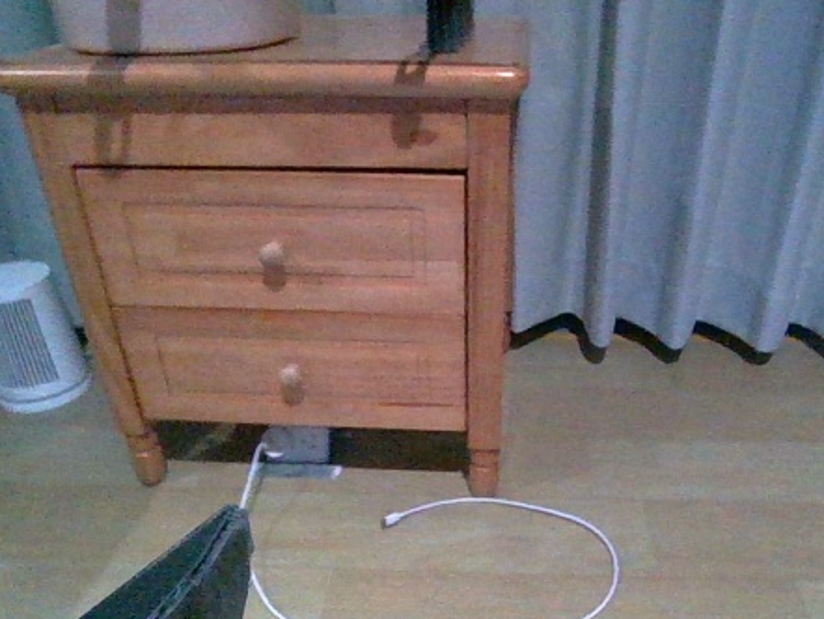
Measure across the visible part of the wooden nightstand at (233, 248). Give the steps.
Physical size ≈ 44.9 cm
Edges: (62, 243), (511, 258)
Size in the image = sqrt((511 - 62)^2 + (258 - 243)^2) = 449 px
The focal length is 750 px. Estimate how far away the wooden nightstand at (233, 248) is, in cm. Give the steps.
Depth = focal length * physical size / size in the image = 750 * 44.9 / 449 = 75.0 cm
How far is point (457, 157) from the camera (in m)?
0.671
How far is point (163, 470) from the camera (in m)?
0.919
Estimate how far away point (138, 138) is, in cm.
68.0
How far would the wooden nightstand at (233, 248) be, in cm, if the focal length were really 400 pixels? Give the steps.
Depth = focal length * physical size / size in the image = 400 * 44.9 / 449 = 40.0 cm
